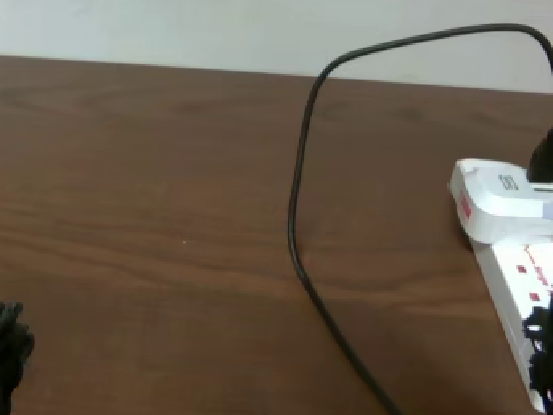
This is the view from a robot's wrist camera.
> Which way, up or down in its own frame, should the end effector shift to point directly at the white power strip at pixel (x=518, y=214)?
down
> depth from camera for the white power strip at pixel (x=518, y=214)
approximately 319 millimeters
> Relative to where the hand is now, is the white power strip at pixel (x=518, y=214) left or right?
right
